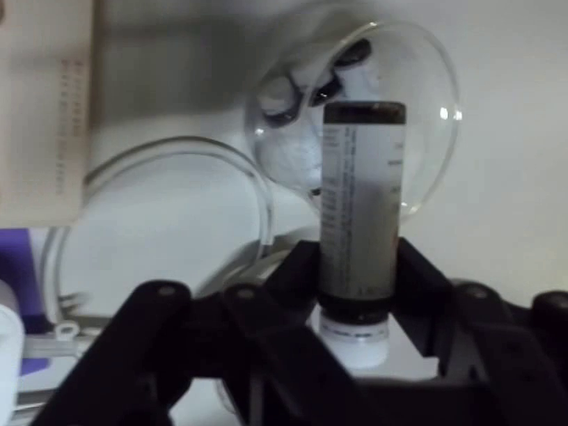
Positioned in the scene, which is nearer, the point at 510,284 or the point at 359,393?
the point at 359,393

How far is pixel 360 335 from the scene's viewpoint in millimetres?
146

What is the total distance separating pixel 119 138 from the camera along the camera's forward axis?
0.285m

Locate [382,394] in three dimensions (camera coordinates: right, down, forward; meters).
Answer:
(0.016, 0.030, 0.086)

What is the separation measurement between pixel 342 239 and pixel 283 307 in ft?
0.111

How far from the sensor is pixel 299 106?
31.7cm

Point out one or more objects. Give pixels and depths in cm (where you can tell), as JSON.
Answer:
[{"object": "held bottle", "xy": [360, 195], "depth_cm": 14.2}, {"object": "clear container", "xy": [440, 147]}]

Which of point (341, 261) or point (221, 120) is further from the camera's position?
point (221, 120)

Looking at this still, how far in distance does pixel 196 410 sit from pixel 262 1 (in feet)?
0.884

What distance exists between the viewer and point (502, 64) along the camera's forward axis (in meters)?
0.449

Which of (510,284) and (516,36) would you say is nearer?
(516,36)

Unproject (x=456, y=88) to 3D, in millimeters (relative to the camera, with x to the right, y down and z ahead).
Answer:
(138, -100, 417)

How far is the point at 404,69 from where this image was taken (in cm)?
38.8

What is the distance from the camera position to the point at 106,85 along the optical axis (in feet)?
0.895

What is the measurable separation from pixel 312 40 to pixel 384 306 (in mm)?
238

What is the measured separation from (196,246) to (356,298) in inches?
7.99

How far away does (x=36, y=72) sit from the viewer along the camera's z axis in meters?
0.233

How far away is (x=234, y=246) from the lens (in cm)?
34.8
